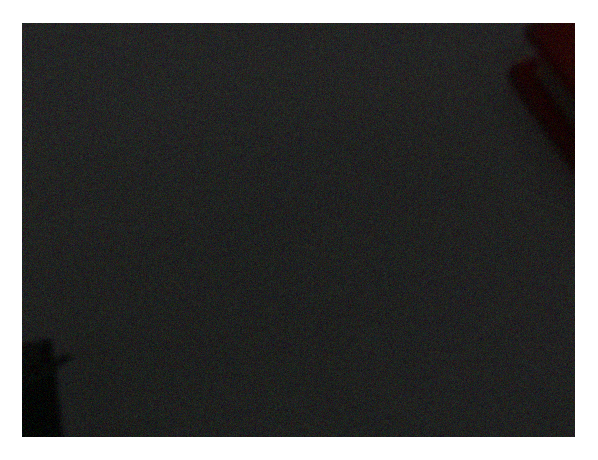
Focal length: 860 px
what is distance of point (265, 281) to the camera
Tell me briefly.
4.7 inches, roughly.
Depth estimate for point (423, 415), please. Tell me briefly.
4.2 inches, roughly.
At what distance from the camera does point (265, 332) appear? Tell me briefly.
The depth is 4.5 inches.
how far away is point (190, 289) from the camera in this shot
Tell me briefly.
Depth: 4.6 inches.
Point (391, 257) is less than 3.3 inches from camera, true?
No
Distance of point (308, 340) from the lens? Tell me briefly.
4.4 inches from the camera.
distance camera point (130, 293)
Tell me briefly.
That's 4.7 inches.
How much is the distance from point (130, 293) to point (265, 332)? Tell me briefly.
It's about 0.8 inches.
